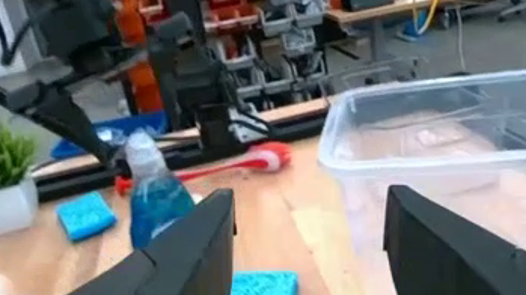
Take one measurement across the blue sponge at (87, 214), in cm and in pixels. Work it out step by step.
Real size ≈ 6.1 cm
Opposite edges: (63, 225), (107, 206)
Apparent size = √((107 - 63)² + (225 - 206)²) = 48 px
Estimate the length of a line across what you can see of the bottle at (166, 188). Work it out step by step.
Real size ≈ 4.8 cm
Opposite edges: (133, 190), (185, 187)
Apparent size = √((185 - 133)² + (190 - 187)²) = 52 px
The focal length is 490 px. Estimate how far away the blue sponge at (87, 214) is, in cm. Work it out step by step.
Distance = focal length · real size / apparent size = 490 · 6.1 / 48 = 62.3 cm
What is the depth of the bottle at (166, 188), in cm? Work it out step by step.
Distance = focal length · real size / apparent size = 490 · 4.8 / 52 = 45.2 cm
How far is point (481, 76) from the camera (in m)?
0.482
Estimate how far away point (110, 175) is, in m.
0.769
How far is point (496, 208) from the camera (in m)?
0.341
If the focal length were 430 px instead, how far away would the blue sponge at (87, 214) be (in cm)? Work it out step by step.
Distance = focal length · real size / apparent size = 430 · 6.1 / 48 = 54.6 cm
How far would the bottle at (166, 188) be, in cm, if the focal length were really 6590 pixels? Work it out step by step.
Distance = focal length · real size / apparent size = 6590 · 4.8 / 52 = 608.3 cm
